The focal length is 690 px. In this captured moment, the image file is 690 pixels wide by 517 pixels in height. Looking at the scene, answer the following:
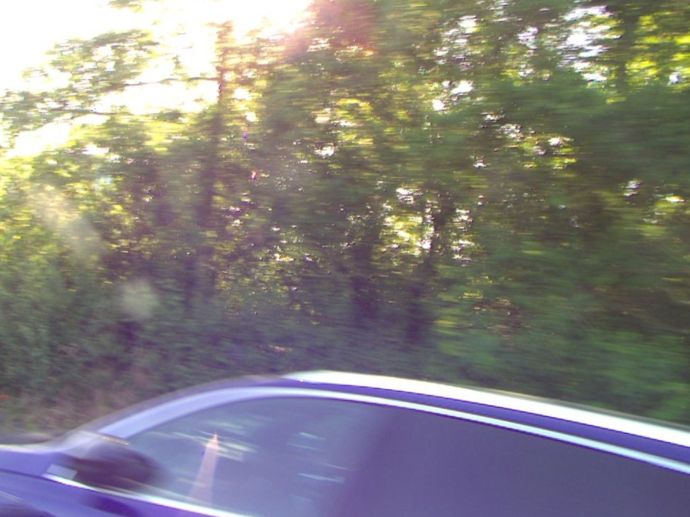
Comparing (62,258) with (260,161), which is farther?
(62,258)

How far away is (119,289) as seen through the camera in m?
7.20

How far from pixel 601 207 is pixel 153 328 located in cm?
408

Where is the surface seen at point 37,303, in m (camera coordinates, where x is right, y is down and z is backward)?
(-3.40, 0.46, -7.24)

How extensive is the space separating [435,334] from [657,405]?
6.28 feet

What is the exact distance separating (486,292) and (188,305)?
3.76 metres

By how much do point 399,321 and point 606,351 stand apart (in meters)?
1.79

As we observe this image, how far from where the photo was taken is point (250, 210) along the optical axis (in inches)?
295

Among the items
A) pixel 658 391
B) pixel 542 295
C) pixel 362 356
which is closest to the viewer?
pixel 658 391

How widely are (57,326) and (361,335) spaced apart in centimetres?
335

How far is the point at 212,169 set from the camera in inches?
259

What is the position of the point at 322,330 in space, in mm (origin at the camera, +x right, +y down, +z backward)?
(-228, 667, -6714)

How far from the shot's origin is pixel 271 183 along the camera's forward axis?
636 centimetres

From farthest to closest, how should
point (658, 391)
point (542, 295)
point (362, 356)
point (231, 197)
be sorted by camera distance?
point (231, 197) → point (362, 356) → point (542, 295) → point (658, 391)

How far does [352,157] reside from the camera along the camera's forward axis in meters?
6.14

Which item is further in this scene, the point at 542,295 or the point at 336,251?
the point at 336,251

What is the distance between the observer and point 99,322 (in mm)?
7411

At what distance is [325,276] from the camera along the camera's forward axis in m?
7.56

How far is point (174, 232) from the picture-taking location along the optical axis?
23.5ft

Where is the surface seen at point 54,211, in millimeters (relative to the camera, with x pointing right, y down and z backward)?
(-3930, -627, -8925)

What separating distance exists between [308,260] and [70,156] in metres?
4.20

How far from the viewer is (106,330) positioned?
286 inches

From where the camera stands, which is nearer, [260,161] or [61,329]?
[260,161]
